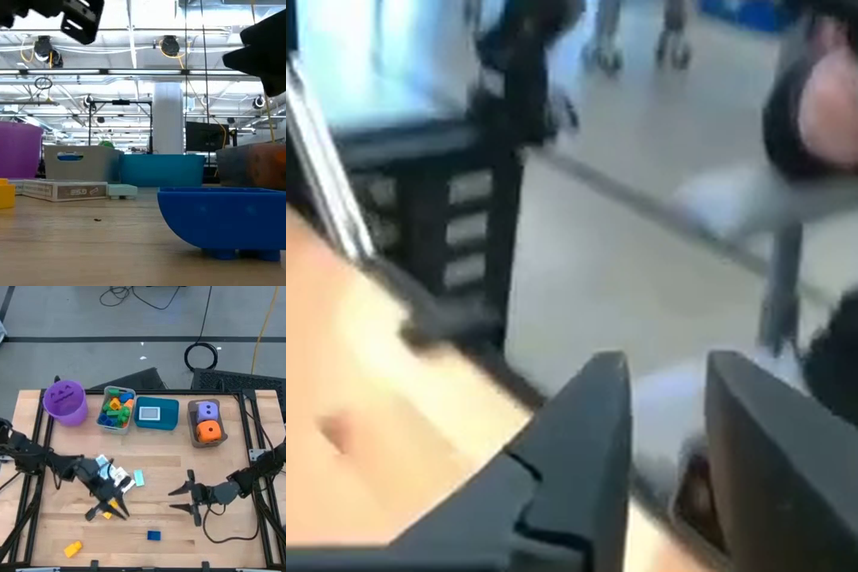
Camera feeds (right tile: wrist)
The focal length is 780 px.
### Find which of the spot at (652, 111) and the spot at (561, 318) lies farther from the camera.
the spot at (652, 111)

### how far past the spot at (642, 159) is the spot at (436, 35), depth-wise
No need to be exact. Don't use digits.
eighty-nine centimetres

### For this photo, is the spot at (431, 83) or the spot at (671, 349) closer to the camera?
the spot at (671, 349)

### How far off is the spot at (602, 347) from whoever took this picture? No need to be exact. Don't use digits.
one hundred ninety centimetres

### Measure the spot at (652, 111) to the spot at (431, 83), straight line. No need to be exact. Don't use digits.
one hundred five centimetres

